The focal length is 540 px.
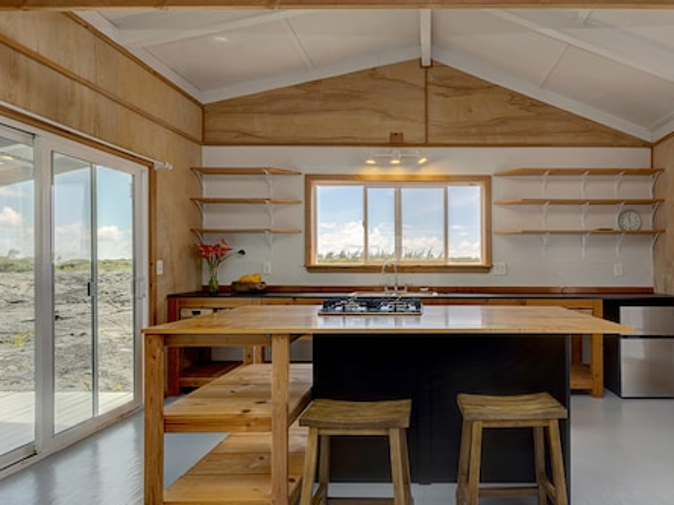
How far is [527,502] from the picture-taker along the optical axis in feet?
8.38

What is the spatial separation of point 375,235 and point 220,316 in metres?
3.00

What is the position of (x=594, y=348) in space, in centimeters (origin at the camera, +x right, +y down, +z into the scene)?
(227, 84, 459)

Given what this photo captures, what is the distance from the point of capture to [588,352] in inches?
207

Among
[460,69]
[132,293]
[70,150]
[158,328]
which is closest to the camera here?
[158,328]

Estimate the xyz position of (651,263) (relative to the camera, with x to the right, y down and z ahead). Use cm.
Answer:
(320, 10, 527)

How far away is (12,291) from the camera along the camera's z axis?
3297mm

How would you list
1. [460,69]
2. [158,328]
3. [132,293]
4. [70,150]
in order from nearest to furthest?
[158,328] → [70,150] → [132,293] → [460,69]

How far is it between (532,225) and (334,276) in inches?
82.3

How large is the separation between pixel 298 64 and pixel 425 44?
49.2 inches

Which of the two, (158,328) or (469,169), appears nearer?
(158,328)

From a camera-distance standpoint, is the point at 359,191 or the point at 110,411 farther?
the point at 359,191

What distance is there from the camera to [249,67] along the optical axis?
17.4 ft

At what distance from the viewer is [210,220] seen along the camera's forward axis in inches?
227

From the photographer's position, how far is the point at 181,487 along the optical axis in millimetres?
2461

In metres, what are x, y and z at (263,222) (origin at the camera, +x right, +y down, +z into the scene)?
(-0.75, -0.31, 5.70)

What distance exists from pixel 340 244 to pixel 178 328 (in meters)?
3.45

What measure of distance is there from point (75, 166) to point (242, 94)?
2282 mm

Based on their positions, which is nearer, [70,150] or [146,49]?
[70,150]

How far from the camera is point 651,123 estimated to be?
5.12 meters

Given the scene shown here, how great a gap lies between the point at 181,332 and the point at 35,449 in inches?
72.1

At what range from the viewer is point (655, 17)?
140 inches

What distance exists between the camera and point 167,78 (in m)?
4.95
